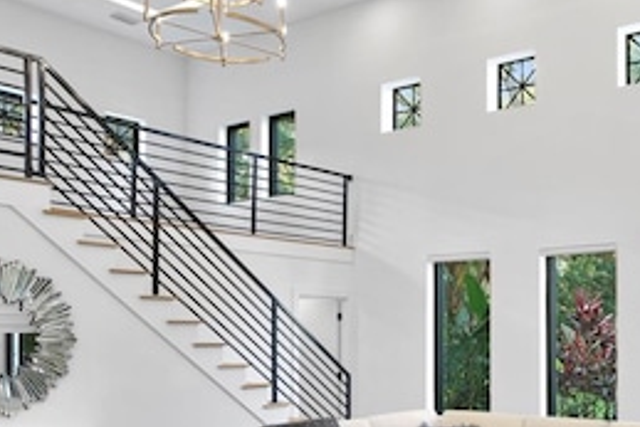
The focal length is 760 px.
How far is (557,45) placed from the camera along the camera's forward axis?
24.4 feet

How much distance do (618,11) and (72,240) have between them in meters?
5.05

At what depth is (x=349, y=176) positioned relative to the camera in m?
9.25

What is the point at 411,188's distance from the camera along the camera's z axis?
8.58 meters

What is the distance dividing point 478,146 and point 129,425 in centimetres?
431

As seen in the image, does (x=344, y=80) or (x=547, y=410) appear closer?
(x=547, y=410)

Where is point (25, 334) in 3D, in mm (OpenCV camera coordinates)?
(-1933, 860, 5693)

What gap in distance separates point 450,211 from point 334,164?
6.18 feet

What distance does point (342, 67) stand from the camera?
31.6 feet

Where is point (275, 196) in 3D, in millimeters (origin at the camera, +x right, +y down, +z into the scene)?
(-487, -184, 10023)

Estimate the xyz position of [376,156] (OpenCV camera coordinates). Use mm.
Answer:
(697, -641, 9022)

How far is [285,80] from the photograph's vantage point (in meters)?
10.3

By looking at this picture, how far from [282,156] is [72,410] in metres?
5.20

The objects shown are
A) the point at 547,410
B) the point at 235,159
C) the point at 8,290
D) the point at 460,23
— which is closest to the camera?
the point at 8,290

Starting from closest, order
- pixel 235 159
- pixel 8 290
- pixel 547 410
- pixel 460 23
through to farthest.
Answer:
pixel 8 290 < pixel 547 410 < pixel 460 23 < pixel 235 159

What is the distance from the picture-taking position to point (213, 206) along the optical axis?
424 inches

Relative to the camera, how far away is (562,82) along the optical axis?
732 centimetres

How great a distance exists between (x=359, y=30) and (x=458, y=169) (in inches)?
92.6

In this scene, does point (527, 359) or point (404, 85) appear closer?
point (527, 359)

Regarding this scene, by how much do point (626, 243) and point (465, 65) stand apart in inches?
109

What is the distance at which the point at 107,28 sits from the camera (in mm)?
10635

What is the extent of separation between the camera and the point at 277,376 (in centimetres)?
763

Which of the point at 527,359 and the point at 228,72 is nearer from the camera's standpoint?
the point at 527,359
